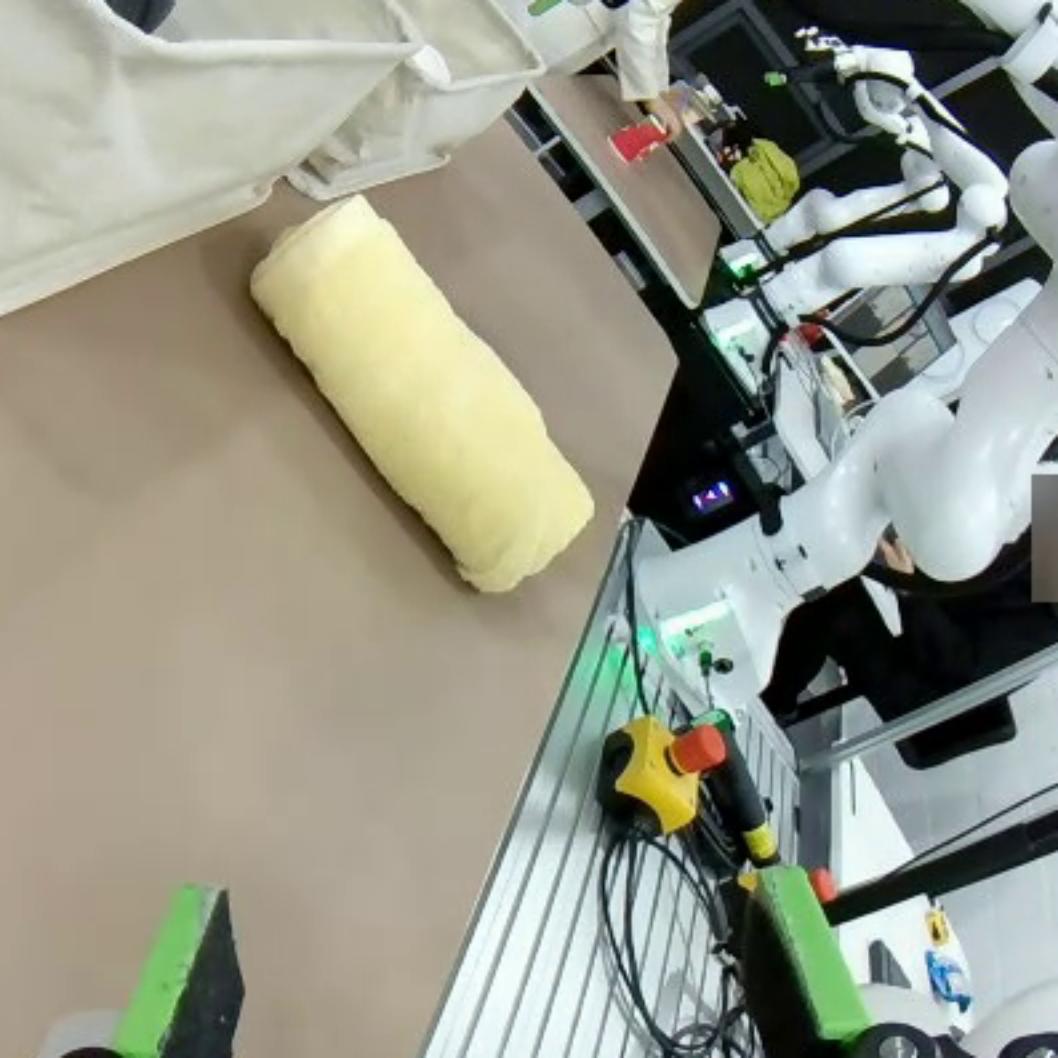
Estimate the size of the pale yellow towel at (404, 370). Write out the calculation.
Real size ≈ 20.8 cm
Edges: (292, 231), (552, 555)
Size in the image = √((552 - 292)² + (555 - 231)²) = 415 px
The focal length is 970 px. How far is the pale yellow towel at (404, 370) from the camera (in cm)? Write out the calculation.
Depth = focal length · real size / size in the image = 970 · 20.8 / 415 = 48.6 cm
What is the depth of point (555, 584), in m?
0.598
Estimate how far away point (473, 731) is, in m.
0.466
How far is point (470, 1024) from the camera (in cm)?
57.4
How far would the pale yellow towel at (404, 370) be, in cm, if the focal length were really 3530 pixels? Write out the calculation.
Depth = focal length · real size / size in the image = 3530 · 20.8 / 415 = 176.9 cm
